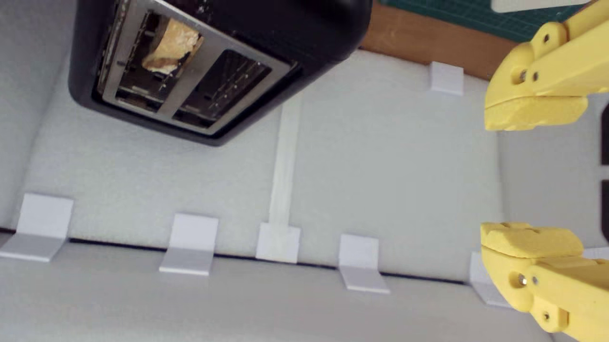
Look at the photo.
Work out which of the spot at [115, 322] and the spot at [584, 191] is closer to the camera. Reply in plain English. The spot at [115, 322], by the look of it.
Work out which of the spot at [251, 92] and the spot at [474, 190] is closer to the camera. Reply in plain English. The spot at [251, 92], by the look of it.
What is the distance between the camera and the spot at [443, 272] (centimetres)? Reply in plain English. Maybe 69.6 cm.
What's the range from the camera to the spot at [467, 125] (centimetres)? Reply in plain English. 77.9 cm, roughly.
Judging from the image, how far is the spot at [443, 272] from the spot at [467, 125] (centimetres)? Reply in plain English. About 32.9 cm, straight-line.
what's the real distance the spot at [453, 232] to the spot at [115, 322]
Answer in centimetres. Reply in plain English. 62.2 cm
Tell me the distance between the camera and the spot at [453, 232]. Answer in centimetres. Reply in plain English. Estimated at 71.7 cm.
